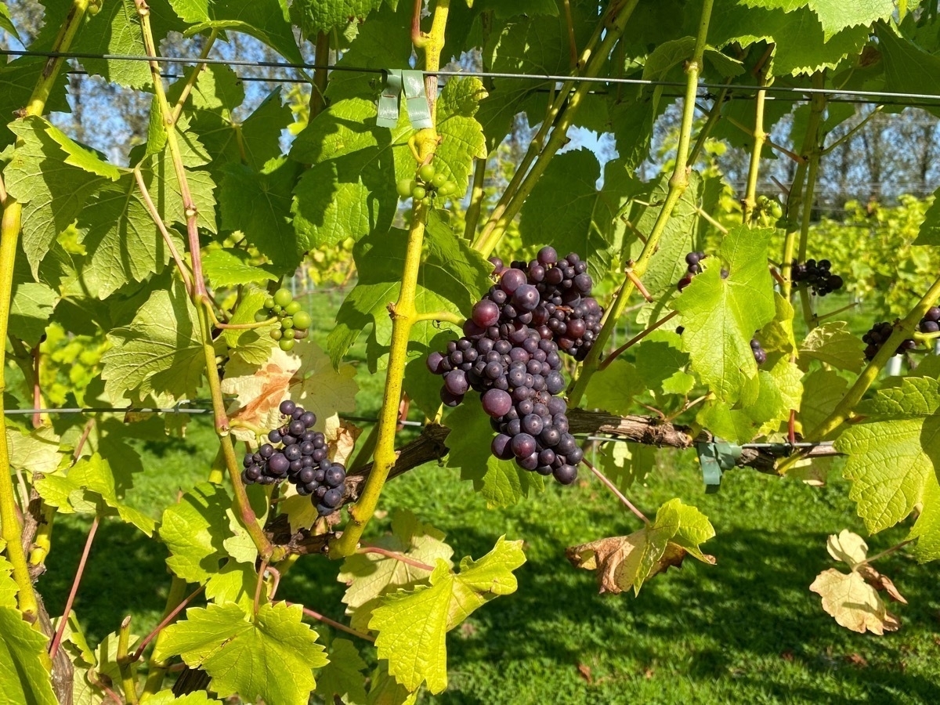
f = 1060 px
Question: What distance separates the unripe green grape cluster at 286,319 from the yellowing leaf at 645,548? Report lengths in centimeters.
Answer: Around 30.6 centimetres.

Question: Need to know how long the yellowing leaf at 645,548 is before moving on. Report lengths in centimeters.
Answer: I make the yellowing leaf at 645,548 about 10.2 centimetres.

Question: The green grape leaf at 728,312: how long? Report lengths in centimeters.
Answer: I'd put the green grape leaf at 728,312 at 11.9 centimetres.

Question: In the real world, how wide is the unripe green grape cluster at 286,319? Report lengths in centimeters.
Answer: Approximately 3.8 centimetres.

